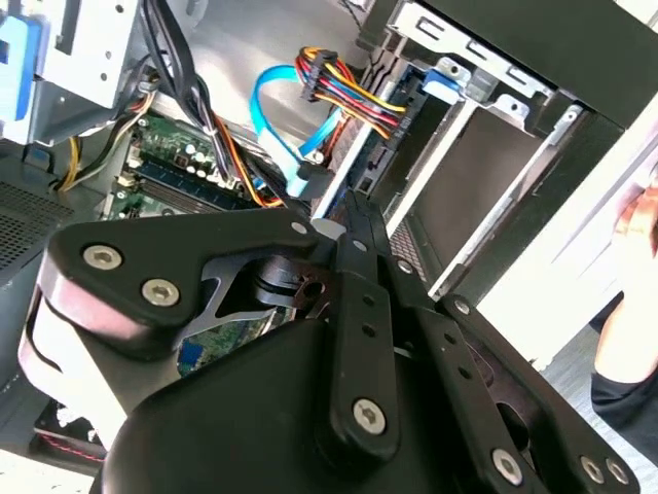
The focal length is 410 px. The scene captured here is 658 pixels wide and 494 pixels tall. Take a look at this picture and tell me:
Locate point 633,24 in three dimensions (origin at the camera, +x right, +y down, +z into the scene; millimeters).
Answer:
(128, -92, 168)

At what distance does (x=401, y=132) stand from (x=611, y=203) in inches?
12.31

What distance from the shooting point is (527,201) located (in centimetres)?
20.3

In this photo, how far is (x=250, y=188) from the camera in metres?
0.318

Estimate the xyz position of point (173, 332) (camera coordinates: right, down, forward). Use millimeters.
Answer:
(-26, 15, 69)

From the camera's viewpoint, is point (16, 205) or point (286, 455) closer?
point (286, 455)

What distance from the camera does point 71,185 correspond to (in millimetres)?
354

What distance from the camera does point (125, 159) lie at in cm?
34.6

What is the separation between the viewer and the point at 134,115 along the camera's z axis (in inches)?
12.76

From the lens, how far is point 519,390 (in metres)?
0.098

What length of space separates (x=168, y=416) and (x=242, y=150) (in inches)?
10.41

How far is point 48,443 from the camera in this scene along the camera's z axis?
0.320 m

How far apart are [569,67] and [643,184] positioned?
29.1 centimetres

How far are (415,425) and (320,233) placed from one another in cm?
6.2

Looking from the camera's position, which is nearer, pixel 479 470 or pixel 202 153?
pixel 479 470

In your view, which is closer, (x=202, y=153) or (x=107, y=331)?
(x=107, y=331)

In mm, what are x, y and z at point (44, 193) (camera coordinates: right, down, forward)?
(-240, -43, 342)

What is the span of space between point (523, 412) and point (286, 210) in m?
0.080

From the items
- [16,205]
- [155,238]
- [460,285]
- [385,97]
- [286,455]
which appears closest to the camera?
[286,455]

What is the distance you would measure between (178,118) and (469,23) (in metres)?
0.259

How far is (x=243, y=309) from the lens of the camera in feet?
0.355

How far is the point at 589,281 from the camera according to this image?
441mm

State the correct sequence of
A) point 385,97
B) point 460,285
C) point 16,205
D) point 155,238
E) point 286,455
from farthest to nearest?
point 16,205, point 460,285, point 385,97, point 155,238, point 286,455
